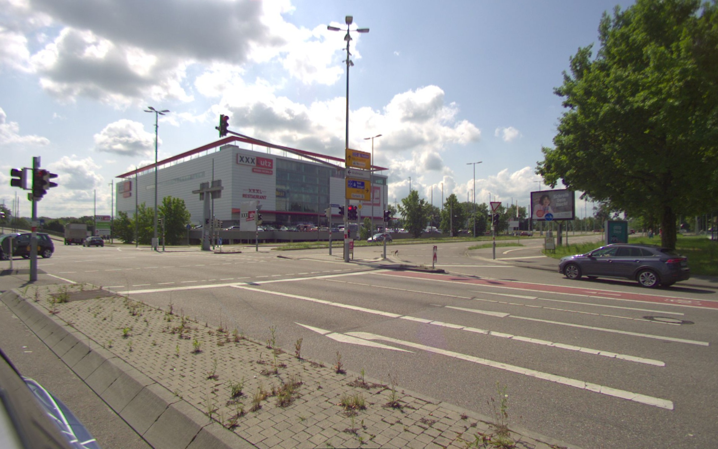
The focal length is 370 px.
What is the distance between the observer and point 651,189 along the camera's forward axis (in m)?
22.8

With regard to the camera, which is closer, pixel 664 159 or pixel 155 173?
pixel 664 159

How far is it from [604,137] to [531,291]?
1714 cm

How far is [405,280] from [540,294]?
4376 mm

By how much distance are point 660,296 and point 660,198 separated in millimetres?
13059

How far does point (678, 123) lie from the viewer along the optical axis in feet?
56.4

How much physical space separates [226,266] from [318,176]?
4296cm

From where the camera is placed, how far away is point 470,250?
1330 inches

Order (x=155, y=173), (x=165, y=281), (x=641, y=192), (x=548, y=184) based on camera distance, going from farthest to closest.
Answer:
(x=155, y=173)
(x=548, y=184)
(x=641, y=192)
(x=165, y=281)

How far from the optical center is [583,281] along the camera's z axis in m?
14.4

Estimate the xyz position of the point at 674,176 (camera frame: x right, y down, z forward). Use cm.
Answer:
(1860, -260, 2159)

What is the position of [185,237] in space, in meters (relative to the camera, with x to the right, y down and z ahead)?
(-28.08, 2.36, 62.50)

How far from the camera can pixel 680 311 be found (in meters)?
8.10

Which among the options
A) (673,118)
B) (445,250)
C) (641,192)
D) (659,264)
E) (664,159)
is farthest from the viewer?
(445,250)

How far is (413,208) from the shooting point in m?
77.4

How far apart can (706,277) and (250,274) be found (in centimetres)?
1538

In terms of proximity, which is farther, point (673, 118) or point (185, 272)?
point (673, 118)

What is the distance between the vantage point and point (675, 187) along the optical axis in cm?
1985

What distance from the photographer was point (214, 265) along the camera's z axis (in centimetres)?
1803

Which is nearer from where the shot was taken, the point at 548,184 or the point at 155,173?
the point at 548,184

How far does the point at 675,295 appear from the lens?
1081 centimetres

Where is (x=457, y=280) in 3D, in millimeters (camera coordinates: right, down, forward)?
(3865, 2046, 13780)

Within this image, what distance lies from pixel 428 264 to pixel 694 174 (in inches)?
526
